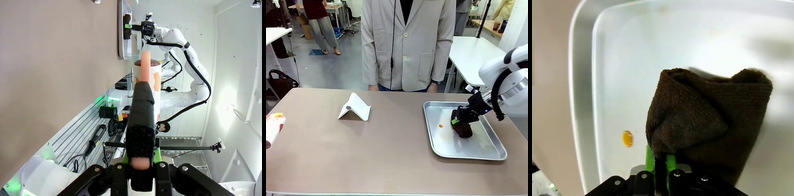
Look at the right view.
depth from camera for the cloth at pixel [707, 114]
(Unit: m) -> 0.110m
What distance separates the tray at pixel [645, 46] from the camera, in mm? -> 160mm
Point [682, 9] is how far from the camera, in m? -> 0.133m
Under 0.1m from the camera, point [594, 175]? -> nope
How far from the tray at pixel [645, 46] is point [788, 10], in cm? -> 12.6cm
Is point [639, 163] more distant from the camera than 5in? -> yep
